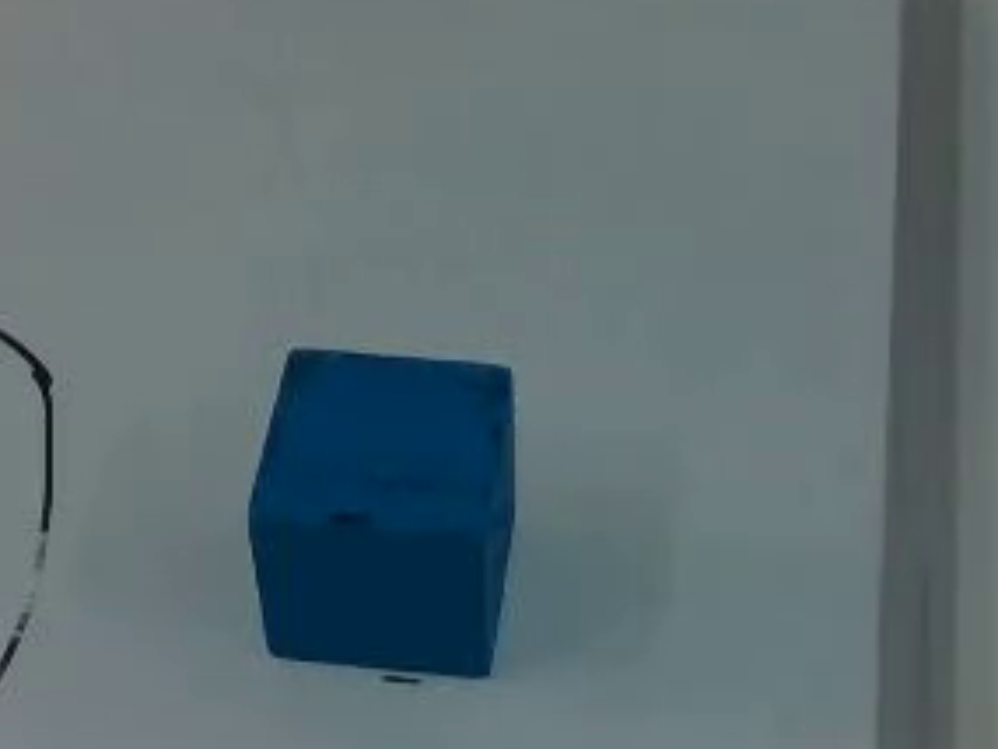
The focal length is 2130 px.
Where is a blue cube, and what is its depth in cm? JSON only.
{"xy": [386, 467], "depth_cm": 43.8}
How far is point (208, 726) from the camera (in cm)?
46.0
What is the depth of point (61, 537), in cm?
49.6
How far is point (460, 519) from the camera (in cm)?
42.9
